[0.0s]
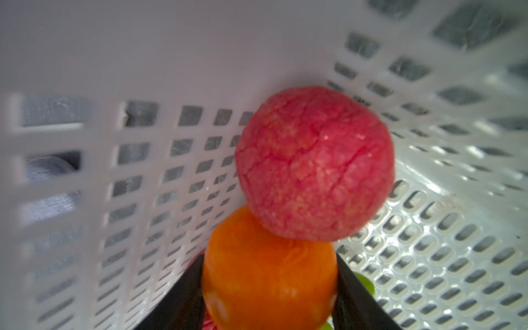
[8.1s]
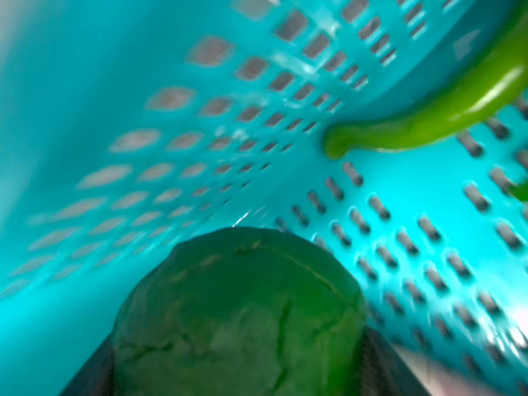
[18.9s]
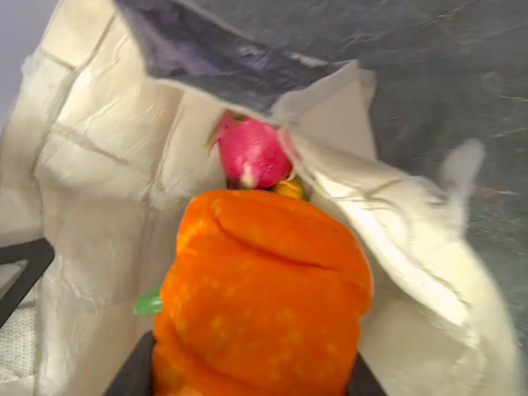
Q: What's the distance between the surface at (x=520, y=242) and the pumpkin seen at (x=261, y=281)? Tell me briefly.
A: Close to 33.7 cm.
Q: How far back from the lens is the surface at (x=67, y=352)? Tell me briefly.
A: 27.2 cm or so.
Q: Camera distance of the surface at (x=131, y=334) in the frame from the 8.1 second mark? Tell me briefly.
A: About 8.1 cm.
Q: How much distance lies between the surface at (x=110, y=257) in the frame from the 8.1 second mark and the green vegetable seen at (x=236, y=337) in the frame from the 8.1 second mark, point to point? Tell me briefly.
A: Straight line: 5.5 cm.
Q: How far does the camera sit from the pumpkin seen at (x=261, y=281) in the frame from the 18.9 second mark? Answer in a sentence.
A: The camera is 8.6 cm from the pumpkin seen at (x=261, y=281) in the frame from the 18.9 second mark.
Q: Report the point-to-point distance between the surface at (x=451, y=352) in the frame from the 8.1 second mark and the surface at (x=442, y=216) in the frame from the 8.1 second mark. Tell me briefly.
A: Around 4.8 cm.
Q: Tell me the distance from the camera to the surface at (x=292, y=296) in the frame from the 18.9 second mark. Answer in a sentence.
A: The camera is 8.6 cm from the surface at (x=292, y=296) in the frame from the 18.9 second mark.
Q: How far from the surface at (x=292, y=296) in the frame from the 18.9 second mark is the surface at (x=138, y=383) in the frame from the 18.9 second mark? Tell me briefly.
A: 3.7 cm
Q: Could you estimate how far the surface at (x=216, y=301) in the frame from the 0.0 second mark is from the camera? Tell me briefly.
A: About 7.2 cm from the camera.
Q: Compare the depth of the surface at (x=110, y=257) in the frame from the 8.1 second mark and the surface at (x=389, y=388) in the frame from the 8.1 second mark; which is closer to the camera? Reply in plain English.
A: The surface at (x=389, y=388) in the frame from the 8.1 second mark.
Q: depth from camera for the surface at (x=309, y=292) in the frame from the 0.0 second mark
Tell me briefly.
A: 7.0 cm from the camera.
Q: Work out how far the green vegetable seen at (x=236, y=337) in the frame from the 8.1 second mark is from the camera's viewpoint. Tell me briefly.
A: Roughly 7.7 cm.
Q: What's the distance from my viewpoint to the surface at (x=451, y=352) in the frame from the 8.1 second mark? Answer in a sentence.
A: It's 14.6 cm away.
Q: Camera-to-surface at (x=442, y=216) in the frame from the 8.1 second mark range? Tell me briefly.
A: About 13.4 cm from the camera.
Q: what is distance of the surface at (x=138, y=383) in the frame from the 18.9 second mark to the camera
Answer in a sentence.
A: I'd say 7.9 cm.
